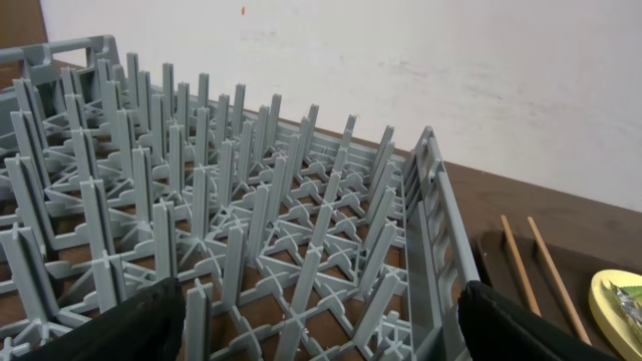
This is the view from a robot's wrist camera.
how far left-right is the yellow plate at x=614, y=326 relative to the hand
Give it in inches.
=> Roughly 11.5 inches right.
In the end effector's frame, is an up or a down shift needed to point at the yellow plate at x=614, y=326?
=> The gripper should go down.
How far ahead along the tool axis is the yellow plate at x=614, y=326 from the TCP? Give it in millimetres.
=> About 157 millimetres.
